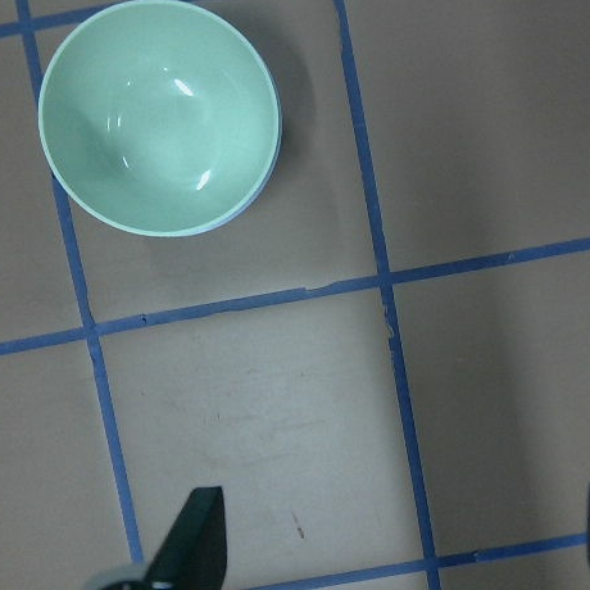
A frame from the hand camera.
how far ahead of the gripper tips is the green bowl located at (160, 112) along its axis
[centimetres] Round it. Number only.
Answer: 31
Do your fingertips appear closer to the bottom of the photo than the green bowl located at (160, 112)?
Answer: yes
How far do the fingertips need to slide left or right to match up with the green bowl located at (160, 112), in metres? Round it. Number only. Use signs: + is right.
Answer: -0.16
